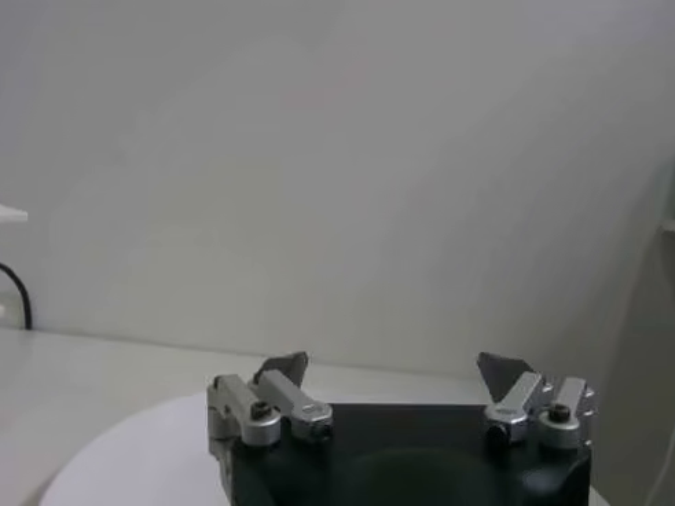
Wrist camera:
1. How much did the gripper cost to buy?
Can't tell from the photo.
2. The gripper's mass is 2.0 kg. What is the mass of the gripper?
The gripper's mass is 2.0 kg.
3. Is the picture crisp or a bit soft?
A bit soft and grainy.
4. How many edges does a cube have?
Twelve edges.
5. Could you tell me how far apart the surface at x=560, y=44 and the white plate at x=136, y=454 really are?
about 65.7 centimeters
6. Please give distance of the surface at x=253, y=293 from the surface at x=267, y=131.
about 21.1 centimeters
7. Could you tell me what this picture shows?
A black and silver robot gripper with two jaws is seen over a round white object on a pale surface, with a plain light wall behind.
